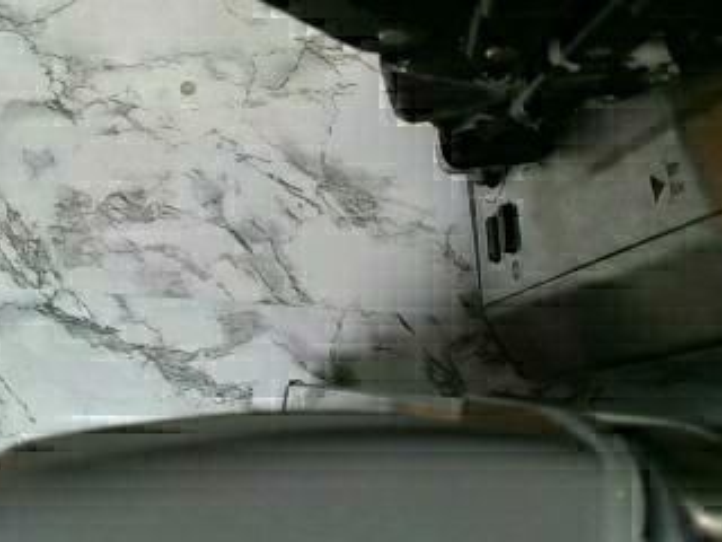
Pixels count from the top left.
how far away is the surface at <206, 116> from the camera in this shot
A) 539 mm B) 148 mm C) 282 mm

C) 282 mm

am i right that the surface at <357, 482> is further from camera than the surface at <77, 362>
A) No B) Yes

A) No

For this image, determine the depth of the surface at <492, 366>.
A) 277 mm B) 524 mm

A) 277 mm

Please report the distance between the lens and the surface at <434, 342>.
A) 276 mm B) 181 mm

A) 276 mm

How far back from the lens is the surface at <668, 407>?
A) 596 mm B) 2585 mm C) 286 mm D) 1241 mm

C) 286 mm

